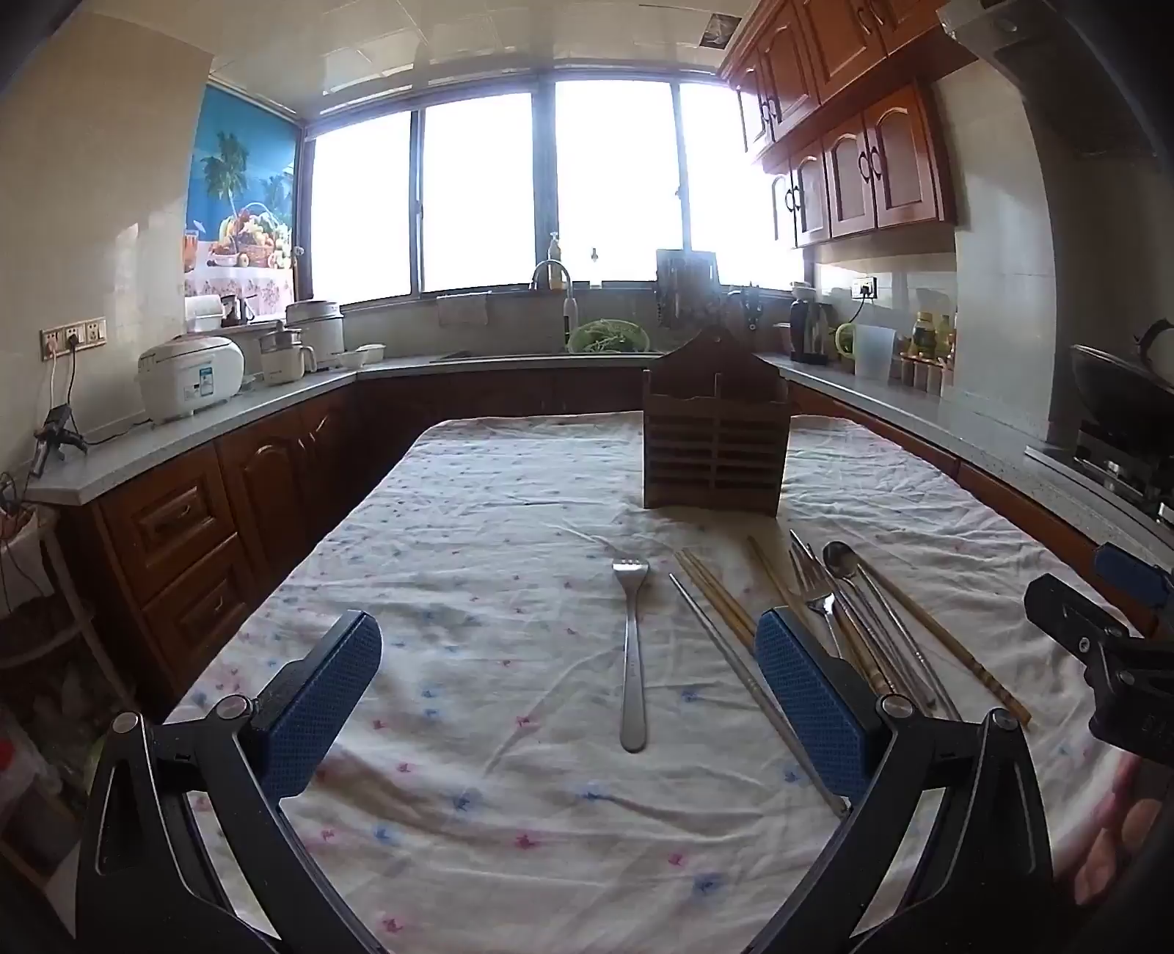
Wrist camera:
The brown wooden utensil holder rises 15 cm from the tabletop.
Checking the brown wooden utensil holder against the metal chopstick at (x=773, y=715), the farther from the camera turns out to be the brown wooden utensil holder.
